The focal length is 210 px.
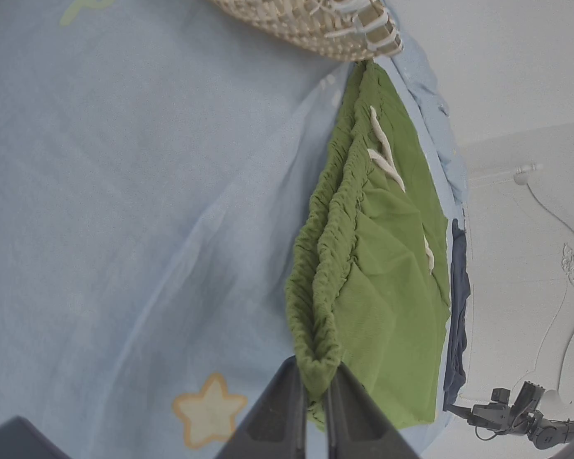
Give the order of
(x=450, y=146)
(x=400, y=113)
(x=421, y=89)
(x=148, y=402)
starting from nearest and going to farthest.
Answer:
(x=148, y=402), (x=400, y=113), (x=421, y=89), (x=450, y=146)

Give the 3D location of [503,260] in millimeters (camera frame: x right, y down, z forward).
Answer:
(1041, 131, 718)

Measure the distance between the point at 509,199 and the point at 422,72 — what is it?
0.946 meters

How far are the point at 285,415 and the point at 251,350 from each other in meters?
0.051

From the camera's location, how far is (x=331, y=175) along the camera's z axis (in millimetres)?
134

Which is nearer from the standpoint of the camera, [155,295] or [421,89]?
[155,295]

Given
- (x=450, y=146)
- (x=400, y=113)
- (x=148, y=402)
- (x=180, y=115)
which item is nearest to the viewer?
(x=148, y=402)

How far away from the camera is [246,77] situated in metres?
0.122

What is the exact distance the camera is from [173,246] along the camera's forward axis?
0.279ft

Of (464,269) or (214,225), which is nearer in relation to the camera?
(214,225)

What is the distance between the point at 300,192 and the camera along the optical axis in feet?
0.456

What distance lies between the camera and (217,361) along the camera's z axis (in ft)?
0.282

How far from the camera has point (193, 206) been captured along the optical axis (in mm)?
93

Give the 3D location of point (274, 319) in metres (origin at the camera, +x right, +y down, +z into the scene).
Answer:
(-0.007, 0.049, 0.111)

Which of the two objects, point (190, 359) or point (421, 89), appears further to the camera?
point (421, 89)

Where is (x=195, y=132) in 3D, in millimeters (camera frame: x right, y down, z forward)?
(-45, -47, 98)

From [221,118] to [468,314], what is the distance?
1149 millimetres

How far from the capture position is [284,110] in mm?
140

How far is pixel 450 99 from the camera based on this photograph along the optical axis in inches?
46.98

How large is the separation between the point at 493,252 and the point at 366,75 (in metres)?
1.135

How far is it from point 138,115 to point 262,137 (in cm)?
6.8

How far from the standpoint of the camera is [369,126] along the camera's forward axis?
7.04 inches
